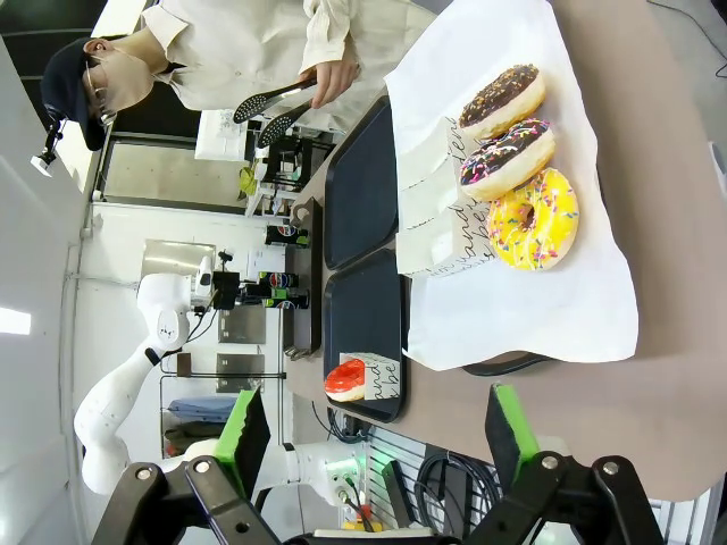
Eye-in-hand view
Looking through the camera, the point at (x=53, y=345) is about 3053 millimetres away.
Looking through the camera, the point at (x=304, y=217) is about 1043 millimetres away.
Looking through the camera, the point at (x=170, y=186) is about 4155 millimetres away.
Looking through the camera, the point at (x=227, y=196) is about 4391 millimetres away.
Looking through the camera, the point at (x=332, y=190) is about 881 millimetres away.
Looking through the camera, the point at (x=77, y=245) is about 3536 millimetres away.
